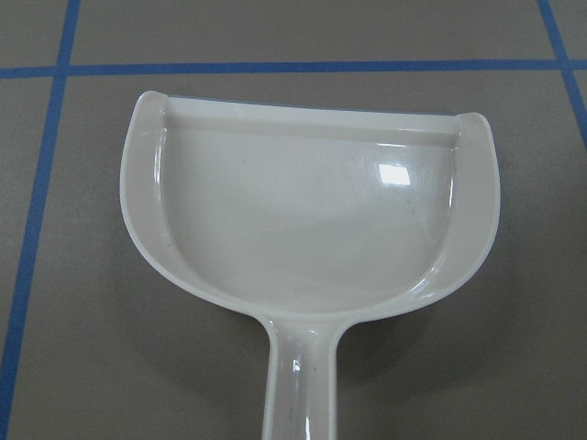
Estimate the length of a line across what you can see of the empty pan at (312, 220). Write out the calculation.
Real span ~ 17.5 cm
Edges: (147, 261), (465, 282)
Span in pixels = sqrt((465 - 147)**2 + (282 - 261)**2) = 319 px
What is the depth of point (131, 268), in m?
0.27
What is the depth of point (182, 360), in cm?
24.9
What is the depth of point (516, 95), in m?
0.33
